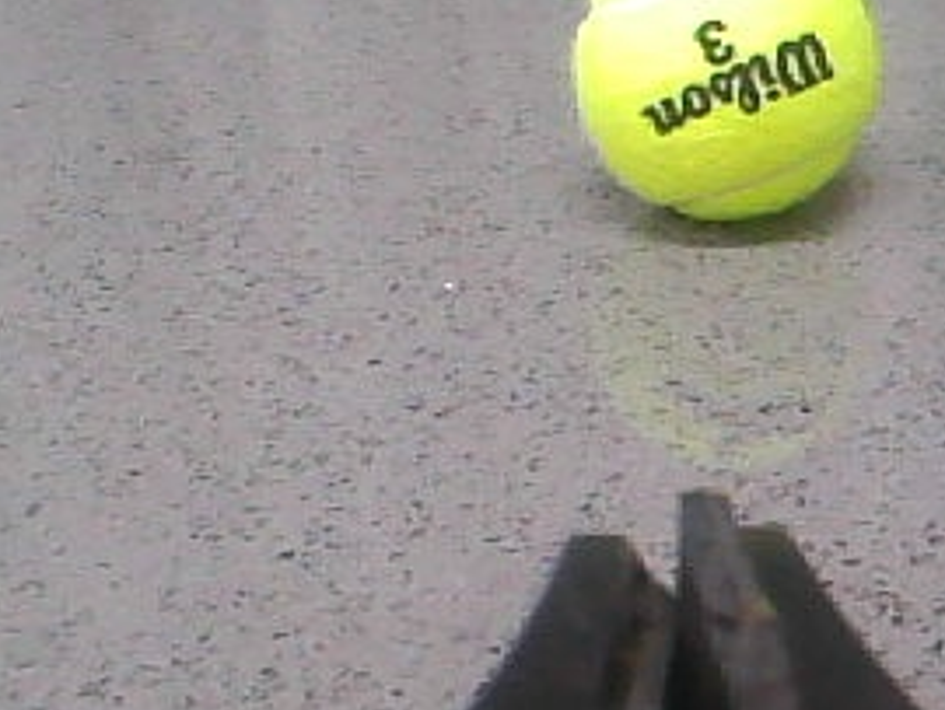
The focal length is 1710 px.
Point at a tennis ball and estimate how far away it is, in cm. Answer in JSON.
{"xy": [722, 54], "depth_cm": 35.2}
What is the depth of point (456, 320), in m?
0.346
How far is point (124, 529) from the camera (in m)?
0.281
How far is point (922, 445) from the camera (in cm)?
29.3
